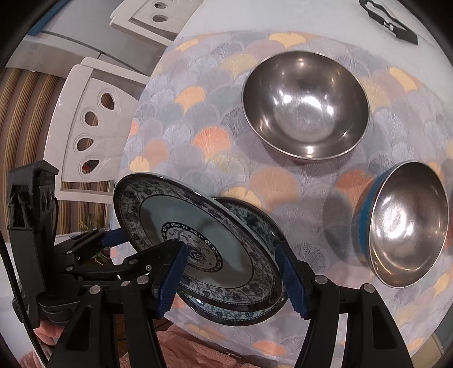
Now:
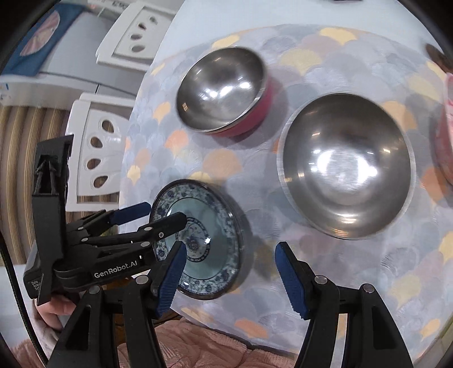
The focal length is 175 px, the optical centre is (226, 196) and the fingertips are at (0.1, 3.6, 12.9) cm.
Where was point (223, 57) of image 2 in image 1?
[308, 63]
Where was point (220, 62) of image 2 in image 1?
[303, 67]
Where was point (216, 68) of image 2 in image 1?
[296, 72]
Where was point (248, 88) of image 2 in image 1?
[329, 110]
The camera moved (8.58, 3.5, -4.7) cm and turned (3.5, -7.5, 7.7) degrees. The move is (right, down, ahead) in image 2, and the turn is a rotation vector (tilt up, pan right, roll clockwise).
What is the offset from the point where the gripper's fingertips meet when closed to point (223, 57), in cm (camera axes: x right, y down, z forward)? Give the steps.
In image 1: (308, 63)
Lens distortion: too large to triangulate
Depth by eye ≈ 17.1 cm
Right of the camera ≈ -0.3 cm
Down from the camera ≈ -17.8 cm
Offset = (right, down, depth) − fingertips = (-0.3, -17.8, 17.1) − (0.1, 3.6, 12.9) = (-0.4, -21.4, 4.2) cm
If I closed now, would that point be between the fingertips? no
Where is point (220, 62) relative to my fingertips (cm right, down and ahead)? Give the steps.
In image 1: (303, 67)
Lens distortion: too large to triangulate
Depth by eye ≈ 17.7 cm
Right of the camera ≈ -0.8 cm
Down from the camera ≈ -17.4 cm
Offset = (right, down, depth) − fingertips = (-0.8, -17.4, 17.7) − (0.1, 3.6, 12.9) = (-0.9, -21.0, 4.8) cm
If I closed now, would that point be between the fingertips? no
